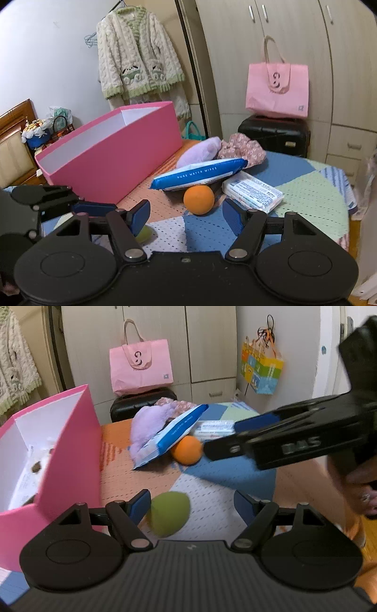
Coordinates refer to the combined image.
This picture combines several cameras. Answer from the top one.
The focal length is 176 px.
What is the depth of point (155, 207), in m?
0.258
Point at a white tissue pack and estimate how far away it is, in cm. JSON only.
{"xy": [252, 191], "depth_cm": 21.2}
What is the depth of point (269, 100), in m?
0.723
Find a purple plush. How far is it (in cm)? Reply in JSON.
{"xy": [200, 153], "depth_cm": 26.2}
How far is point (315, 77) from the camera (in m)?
0.617
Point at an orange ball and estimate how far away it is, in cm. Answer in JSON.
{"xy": [199, 199], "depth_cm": 21.6}
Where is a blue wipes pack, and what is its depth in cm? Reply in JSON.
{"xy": [200, 177], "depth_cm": 22.2}
